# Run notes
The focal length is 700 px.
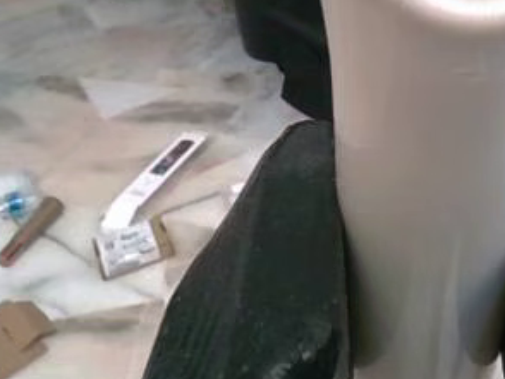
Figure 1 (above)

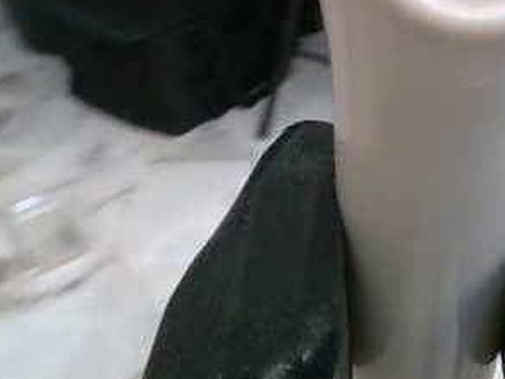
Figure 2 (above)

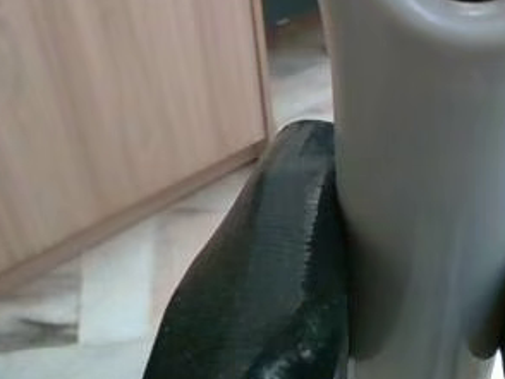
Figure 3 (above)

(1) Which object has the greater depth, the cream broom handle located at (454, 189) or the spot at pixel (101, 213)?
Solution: The spot at pixel (101, 213).
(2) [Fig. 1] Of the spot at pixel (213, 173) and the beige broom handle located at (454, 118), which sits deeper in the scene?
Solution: The spot at pixel (213, 173).
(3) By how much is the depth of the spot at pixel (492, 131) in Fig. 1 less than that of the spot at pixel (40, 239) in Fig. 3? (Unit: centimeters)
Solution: 109.0 cm.
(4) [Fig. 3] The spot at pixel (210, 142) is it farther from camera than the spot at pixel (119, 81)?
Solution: Yes.
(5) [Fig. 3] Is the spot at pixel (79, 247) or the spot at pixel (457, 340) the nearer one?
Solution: The spot at pixel (457, 340).
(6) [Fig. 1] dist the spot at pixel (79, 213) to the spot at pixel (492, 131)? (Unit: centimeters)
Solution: ~142.5 cm.
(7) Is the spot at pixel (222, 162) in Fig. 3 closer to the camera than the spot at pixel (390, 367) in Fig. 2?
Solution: No.
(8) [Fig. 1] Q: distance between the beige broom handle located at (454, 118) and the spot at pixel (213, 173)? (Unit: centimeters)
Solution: ~142.3 cm.
